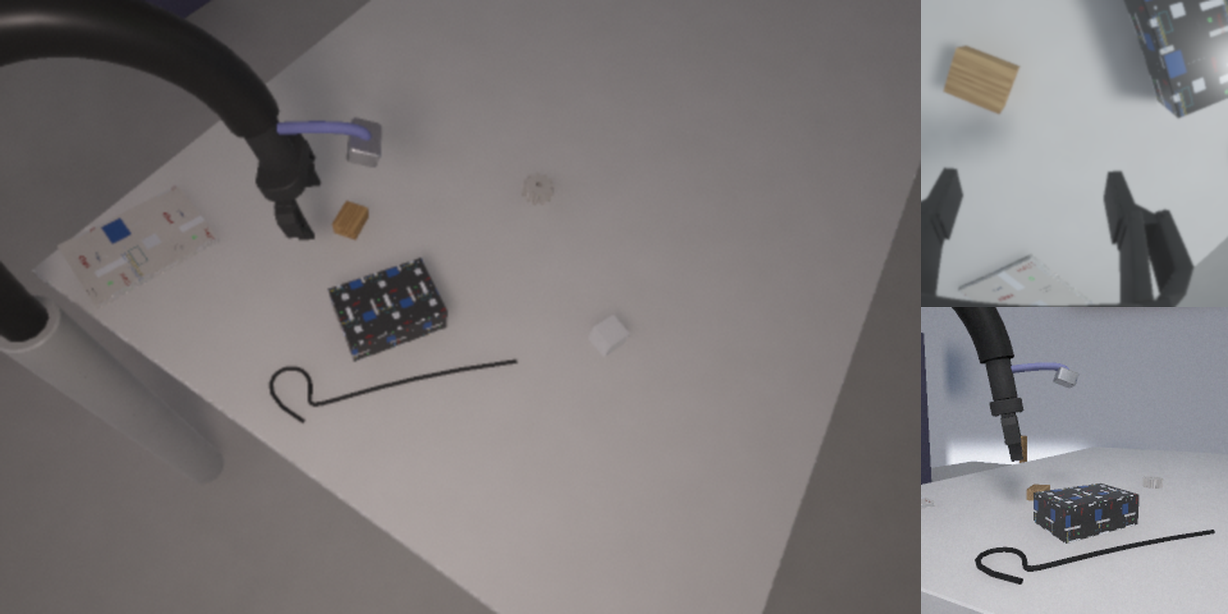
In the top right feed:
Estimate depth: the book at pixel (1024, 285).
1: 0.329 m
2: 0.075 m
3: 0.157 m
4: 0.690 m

1

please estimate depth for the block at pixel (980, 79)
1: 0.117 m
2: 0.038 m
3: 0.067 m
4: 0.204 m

4

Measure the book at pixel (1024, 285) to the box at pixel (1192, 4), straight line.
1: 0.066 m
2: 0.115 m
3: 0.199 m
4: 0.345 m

4

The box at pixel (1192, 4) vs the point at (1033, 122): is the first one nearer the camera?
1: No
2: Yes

2

